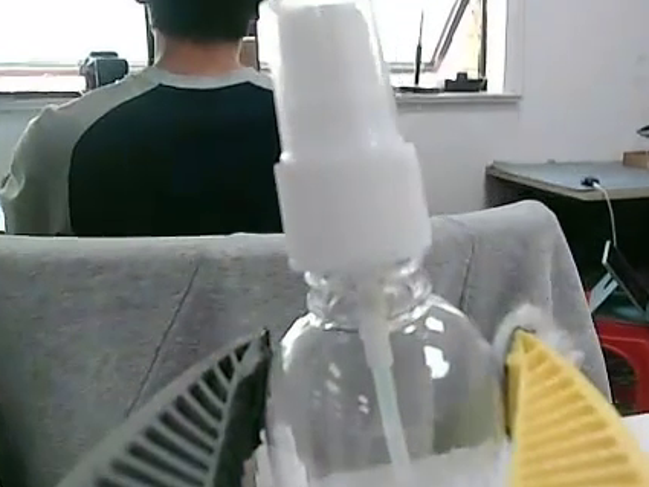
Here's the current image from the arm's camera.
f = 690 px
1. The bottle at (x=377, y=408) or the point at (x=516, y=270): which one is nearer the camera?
the bottle at (x=377, y=408)
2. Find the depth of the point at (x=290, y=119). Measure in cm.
approx. 10.3cm
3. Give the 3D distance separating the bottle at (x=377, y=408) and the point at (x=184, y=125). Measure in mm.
approx. 766mm
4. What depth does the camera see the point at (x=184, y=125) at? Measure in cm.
approx. 83.5cm
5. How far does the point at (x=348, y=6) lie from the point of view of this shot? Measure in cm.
approx. 9.9cm
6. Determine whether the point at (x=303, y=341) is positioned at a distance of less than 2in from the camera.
no
